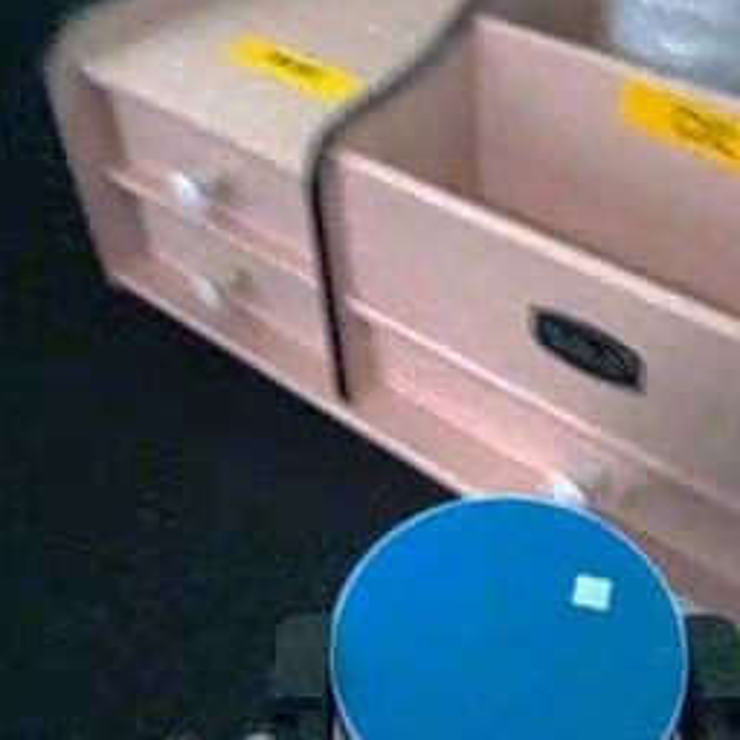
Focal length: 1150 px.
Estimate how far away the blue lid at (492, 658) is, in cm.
14.6
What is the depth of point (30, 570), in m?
0.30
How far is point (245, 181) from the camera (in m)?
0.33
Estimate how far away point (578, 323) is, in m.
0.26
